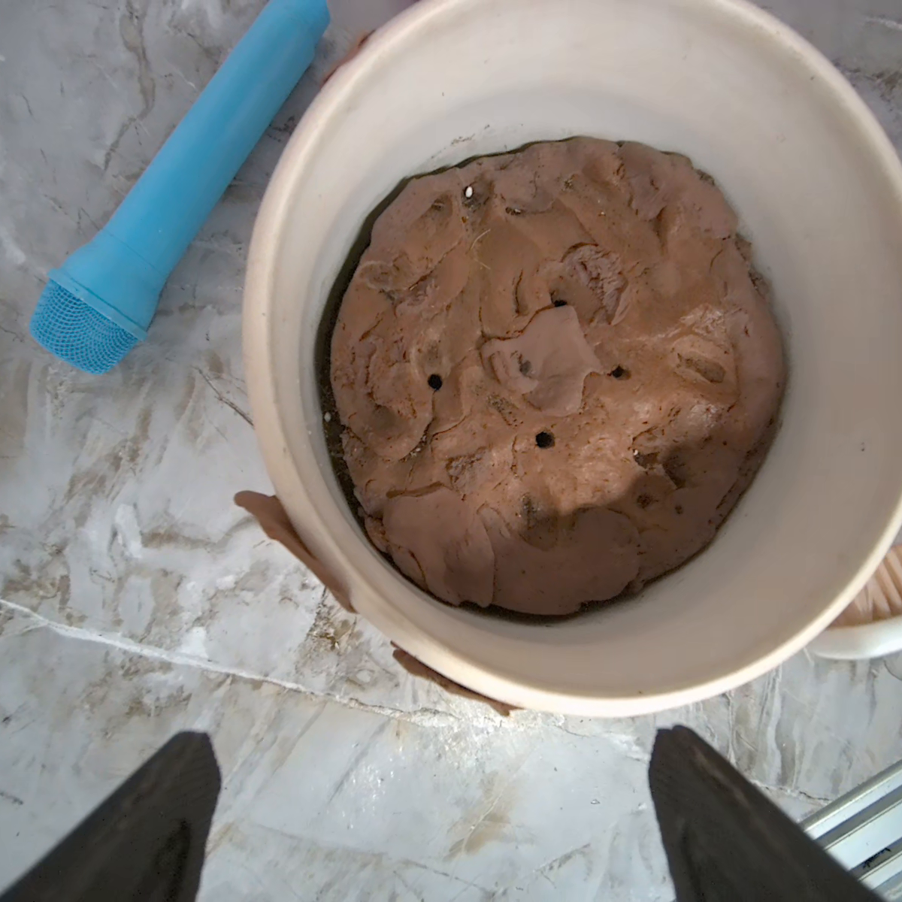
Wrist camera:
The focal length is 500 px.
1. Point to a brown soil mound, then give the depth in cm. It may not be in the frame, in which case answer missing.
(x=552, y=374), 19.6 centimetres
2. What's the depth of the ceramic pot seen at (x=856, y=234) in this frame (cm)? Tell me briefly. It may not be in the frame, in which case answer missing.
The estimated depth of the ceramic pot seen at (x=856, y=234) from the camera is 15.7 centimetres.
